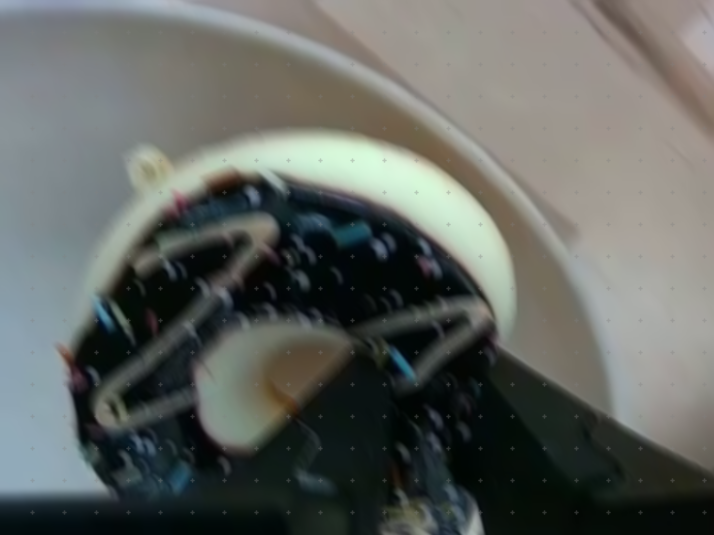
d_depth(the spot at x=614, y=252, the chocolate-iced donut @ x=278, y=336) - 4.9 centimeters
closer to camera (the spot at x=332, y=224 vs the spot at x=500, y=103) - the spot at x=332, y=224
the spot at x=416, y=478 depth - 9.6 centimeters
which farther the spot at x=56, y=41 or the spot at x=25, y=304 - the spot at x=25, y=304
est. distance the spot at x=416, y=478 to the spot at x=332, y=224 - 4.3 centimeters
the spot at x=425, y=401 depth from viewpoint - 9.1 centimeters
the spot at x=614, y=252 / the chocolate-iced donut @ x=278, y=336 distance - 8.9 centimeters
